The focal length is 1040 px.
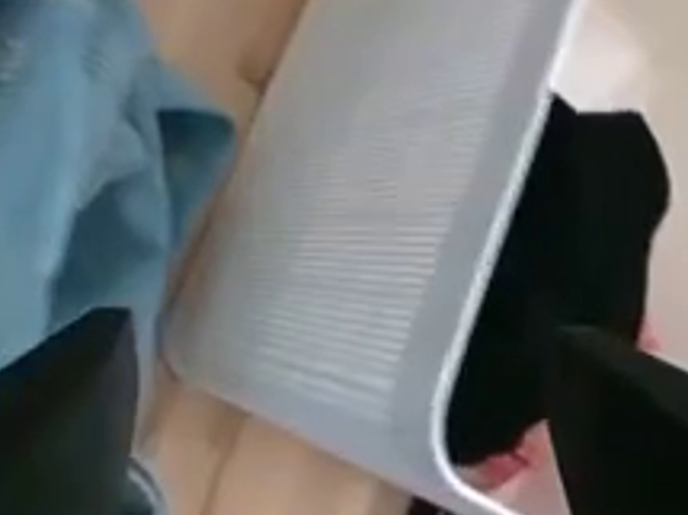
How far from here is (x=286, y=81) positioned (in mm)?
515

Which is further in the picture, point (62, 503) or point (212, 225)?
point (212, 225)

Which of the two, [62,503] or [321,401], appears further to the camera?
[321,401]

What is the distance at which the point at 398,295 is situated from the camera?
0.356 m

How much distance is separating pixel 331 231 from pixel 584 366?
0.314 meters

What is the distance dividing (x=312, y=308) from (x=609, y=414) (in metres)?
0.307

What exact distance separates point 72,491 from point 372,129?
1.151 feet

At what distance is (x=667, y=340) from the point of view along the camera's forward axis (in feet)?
2.027

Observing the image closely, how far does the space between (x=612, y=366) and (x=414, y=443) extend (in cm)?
22.9

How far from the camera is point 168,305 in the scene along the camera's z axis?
0.480 m

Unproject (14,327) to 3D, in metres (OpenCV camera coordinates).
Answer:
(-0.089, 0.019, 0.274)

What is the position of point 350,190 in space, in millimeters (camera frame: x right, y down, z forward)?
(1, -27, 415)

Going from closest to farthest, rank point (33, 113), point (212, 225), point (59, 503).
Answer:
point (59, 503) < point (33, 113) < point (212, 225)

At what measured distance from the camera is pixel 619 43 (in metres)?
0.679

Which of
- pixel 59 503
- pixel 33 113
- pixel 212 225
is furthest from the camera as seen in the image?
pixel 212 225

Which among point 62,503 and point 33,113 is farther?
point 33,113

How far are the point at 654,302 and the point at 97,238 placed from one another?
38.7cm

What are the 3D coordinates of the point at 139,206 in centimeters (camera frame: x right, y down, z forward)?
(-7.3, -1.8, 36.2)

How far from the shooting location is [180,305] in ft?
1.579

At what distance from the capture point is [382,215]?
390 millimetres

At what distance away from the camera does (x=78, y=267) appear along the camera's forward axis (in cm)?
35.2

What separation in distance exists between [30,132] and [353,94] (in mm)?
190

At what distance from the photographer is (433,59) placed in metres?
0.413
